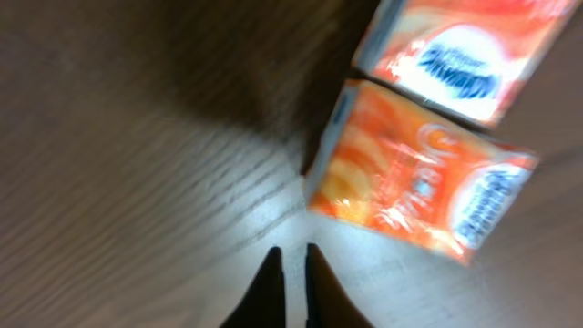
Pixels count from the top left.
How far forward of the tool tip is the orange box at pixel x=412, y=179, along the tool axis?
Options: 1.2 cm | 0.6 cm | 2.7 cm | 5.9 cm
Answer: 2.7 cm
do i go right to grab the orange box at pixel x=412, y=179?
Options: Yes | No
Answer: Yes
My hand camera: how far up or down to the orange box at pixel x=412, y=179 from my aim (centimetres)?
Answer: up 2.0 cm
